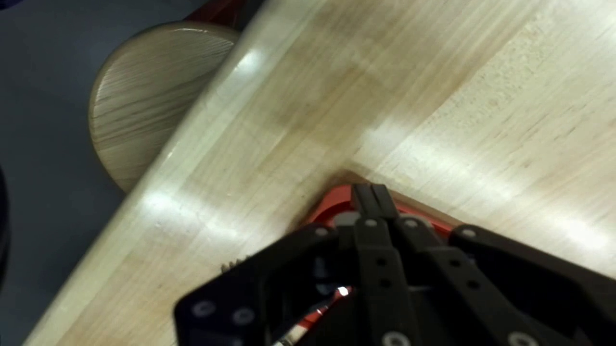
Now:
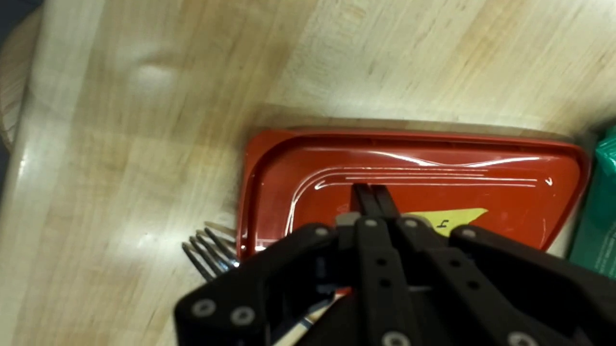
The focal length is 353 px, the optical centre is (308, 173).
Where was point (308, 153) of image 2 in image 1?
hidden
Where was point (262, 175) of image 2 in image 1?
hidden
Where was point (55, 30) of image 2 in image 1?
[180, 144]
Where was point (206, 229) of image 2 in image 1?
hidden
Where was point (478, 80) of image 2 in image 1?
hidden
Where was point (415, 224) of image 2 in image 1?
on the gripper
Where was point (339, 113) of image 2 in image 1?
hidden
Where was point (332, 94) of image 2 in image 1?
hidden
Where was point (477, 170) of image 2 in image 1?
hidden
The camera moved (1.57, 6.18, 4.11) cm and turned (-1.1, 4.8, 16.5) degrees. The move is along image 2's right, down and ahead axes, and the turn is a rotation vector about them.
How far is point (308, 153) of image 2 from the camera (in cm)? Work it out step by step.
Same point in image 1: hidden, so can't triangulate
Depth ≈ 18.4 cm
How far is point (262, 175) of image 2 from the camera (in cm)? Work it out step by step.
Same point in image 1: hidden, so can't triangulate
Depth ≈ 18.6 cm
